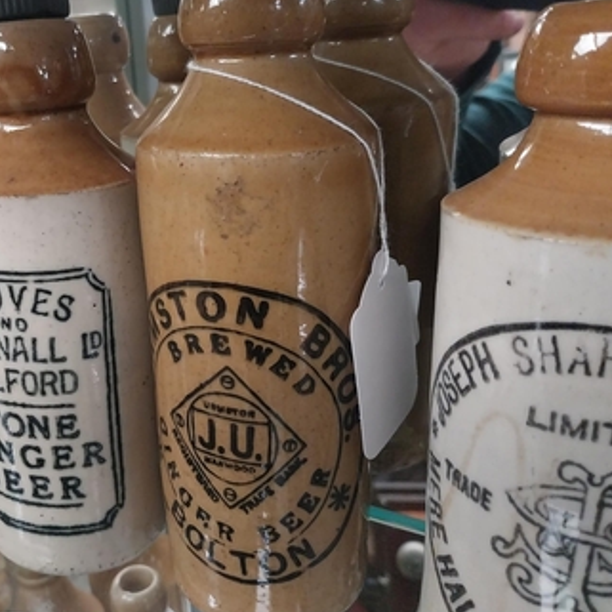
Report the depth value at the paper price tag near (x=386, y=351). approx. 36.2 centimeters
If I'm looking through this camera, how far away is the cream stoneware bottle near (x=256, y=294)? approx. 34.4 centimeters
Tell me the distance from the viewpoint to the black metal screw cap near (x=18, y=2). approx. 36.9 centimeters
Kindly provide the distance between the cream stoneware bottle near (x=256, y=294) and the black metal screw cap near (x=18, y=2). approx. 10.9 centimeters
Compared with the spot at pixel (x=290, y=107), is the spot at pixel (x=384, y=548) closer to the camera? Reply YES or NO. NO
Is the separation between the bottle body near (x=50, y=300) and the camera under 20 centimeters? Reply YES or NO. NO
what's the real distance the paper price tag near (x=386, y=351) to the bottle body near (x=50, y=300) approx. 9.6 centimeters
